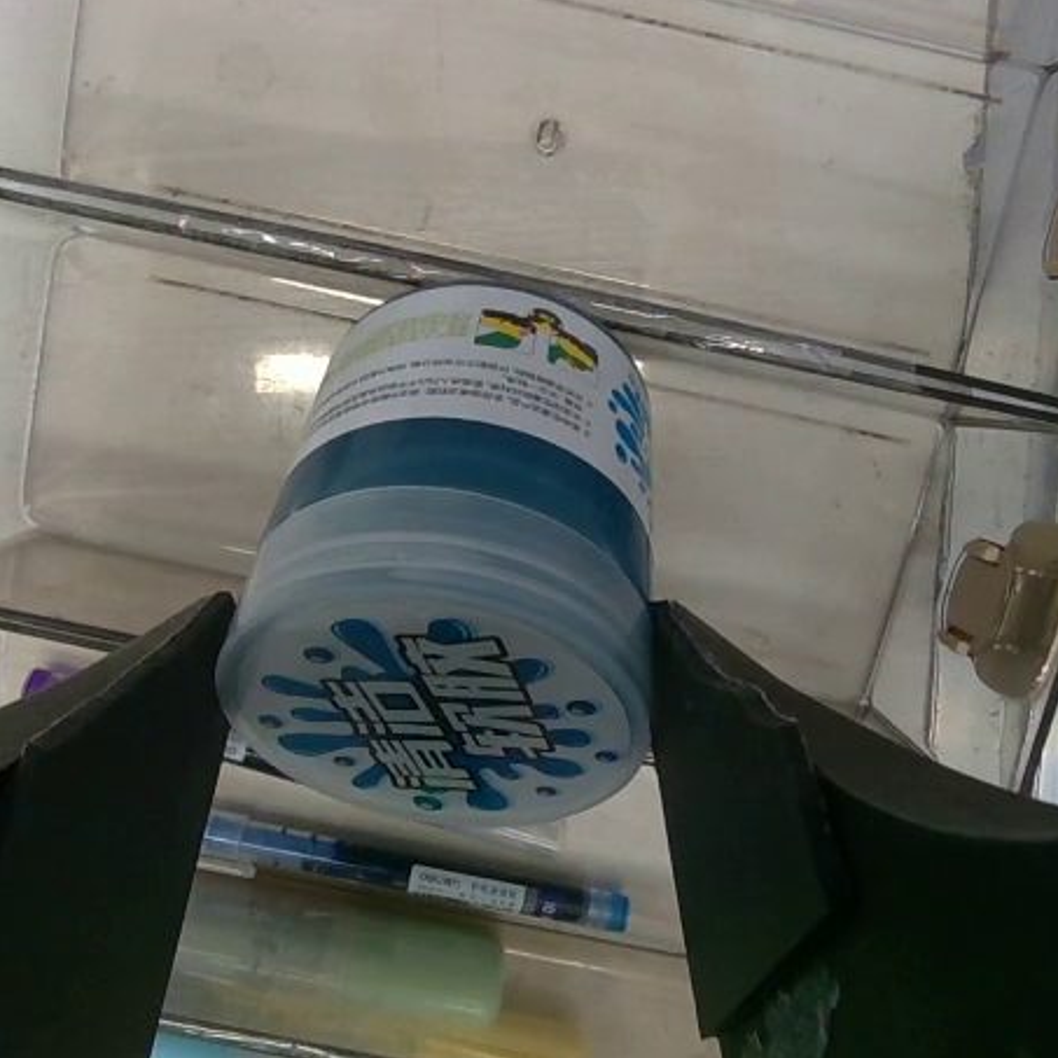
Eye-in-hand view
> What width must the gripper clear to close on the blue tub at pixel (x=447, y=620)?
Around 5.8 cm across.
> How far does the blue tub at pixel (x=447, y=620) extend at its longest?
Best guess, 9.0 cm.
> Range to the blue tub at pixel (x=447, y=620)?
It's roughly 11.5 cm from the lens.
